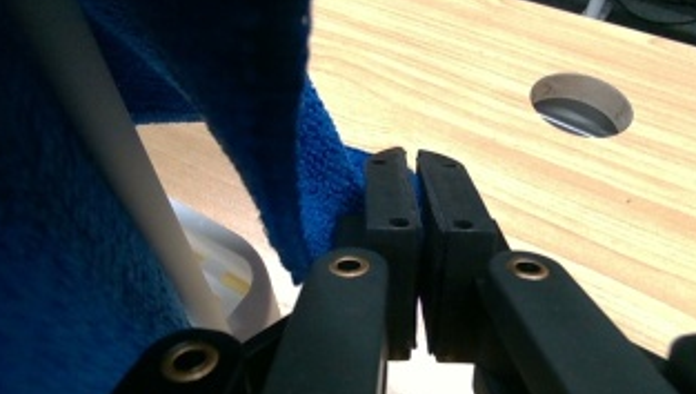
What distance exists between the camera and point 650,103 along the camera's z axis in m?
0.234

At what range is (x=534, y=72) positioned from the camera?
253 millimetres

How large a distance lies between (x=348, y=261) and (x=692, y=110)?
23.9cm

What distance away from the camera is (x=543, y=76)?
0.250 m

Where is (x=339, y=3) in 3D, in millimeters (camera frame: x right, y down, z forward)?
(-6, -123, 302)

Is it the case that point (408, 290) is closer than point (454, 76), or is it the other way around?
point (408, 290)

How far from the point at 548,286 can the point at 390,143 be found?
0.161m

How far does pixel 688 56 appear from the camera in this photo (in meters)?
0.258

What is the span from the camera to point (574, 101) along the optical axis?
24.0cm

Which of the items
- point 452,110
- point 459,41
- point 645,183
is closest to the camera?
point 645,183

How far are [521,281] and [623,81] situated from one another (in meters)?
0.229

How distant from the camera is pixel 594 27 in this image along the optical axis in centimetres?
27.8

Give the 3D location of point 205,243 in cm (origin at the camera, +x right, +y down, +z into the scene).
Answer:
(-4.9, 1.6, 17.0)

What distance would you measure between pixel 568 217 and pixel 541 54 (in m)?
0.114

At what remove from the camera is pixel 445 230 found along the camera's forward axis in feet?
0.251

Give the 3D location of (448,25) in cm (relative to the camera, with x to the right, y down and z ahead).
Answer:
(6.0, -10.3, 28.3)

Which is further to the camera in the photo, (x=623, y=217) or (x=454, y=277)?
(x=623, y=217)

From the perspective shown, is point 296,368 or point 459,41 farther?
point 459,41

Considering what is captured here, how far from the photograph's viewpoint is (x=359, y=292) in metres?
0.066

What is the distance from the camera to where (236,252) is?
16.9 cm

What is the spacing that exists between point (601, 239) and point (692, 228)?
0.128 feet

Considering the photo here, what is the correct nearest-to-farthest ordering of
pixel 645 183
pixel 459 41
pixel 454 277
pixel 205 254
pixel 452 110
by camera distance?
pixel 454 277 < pixel 205 254 < pixel 645 183 < pixel 452 110 < pixel 459 41

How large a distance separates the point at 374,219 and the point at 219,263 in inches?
3.99
